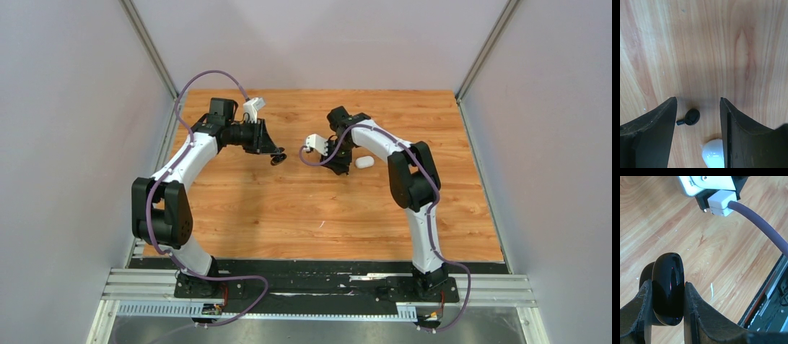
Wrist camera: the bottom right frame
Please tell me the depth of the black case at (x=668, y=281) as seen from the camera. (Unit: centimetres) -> ~13.7 centimetres
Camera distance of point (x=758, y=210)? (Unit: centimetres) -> ~52.0 centimetres
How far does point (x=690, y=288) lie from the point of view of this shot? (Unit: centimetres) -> ~12.9 centimetres
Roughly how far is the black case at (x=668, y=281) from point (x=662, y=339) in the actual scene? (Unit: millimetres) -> ~231 millimetres
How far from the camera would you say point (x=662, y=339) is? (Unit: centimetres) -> ~33.2 centimetres
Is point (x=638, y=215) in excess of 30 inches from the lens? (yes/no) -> No
